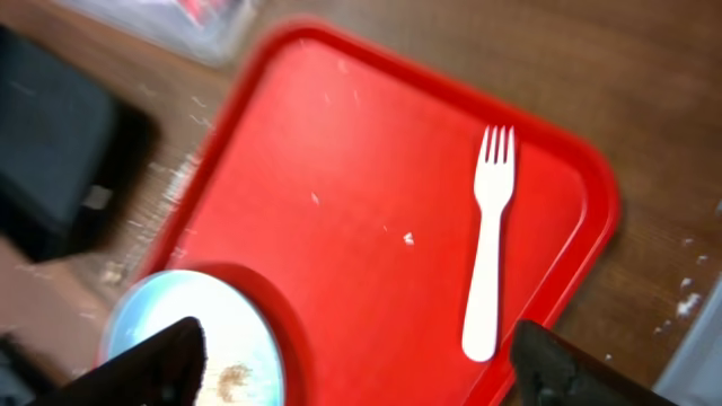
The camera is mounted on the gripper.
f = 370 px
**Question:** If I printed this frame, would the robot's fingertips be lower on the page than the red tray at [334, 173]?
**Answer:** yes

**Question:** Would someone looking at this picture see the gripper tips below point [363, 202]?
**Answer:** yes

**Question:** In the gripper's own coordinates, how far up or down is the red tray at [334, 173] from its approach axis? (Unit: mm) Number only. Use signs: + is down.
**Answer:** 30

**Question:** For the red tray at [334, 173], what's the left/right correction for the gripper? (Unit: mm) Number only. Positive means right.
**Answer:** -20

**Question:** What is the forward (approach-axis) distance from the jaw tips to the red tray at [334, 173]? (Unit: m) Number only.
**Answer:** 0.206

